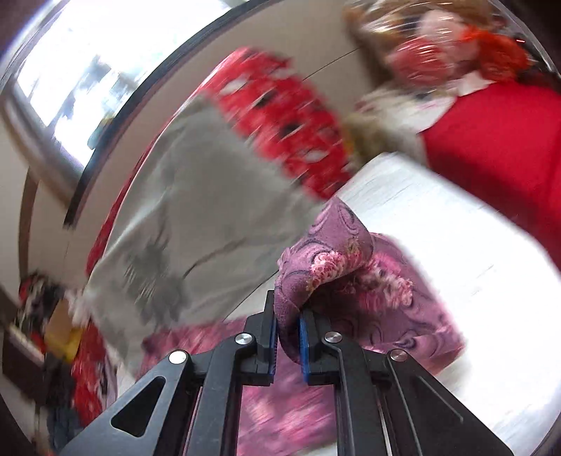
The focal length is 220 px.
Q: Relative to the camera, is the surface at 288,162 farther off than the surface at 237,243?
A: yes
Q: Relative to the camera, is the surface at 302,203 farther off than the surface at 145,133?
A: no
Q: Relative to the camera, is the surface at 195,98 farther off than the surface at 154,125?
A: no
Q: Work out how far the surface at 145,133 is from the surface at 416,177. Use millimeters. Reply in plain English.
A: Close to 673 mm.
Q: Are the camera and the surface at 416,177 separated by more than 130 mm?
A: yes
